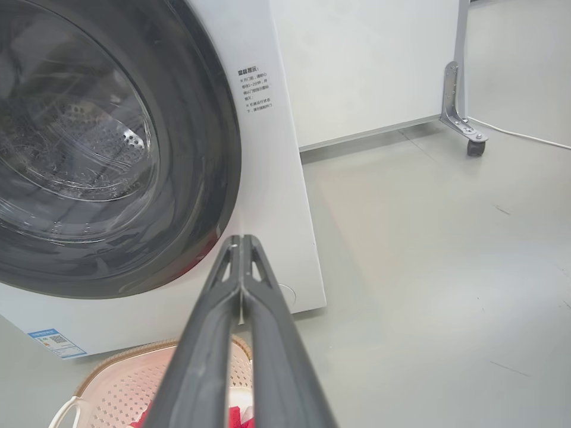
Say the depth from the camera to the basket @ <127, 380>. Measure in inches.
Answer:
17.6in
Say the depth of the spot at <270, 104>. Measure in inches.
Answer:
12.8in
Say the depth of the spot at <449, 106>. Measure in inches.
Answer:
39.1in
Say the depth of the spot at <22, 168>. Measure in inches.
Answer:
14.4in
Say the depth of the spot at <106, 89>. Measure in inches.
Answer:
12.9in
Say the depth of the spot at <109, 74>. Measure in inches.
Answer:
12.2in
